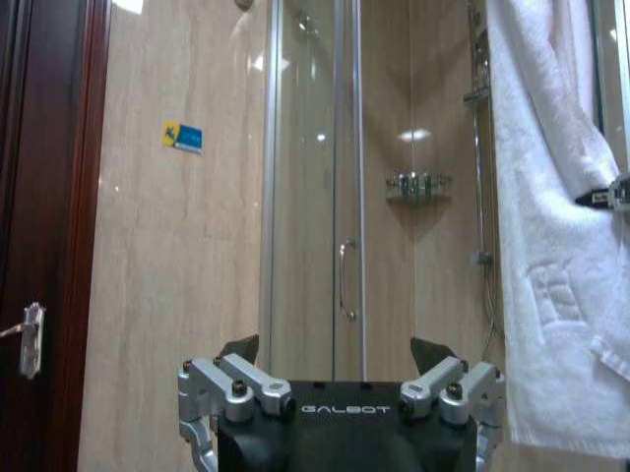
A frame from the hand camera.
Q: Say how much deeper the point at (428, 230) sits than the point at (89, 197).
A: about 0.654m
Q: How far does the point at (169, 34) lie from the point of view of this shot?
A: about 1.061m
Q: How far does the camera sit from the point at (120, 426)?
A: about 0.873m
Q: Quick one: the point at (457, 129) nearer the lens than the point at (243, 227)? (yes/no)
A: no
Q: Where along the depth axis is the point at (220, 279), counting from the camera?
A: about 1.059m
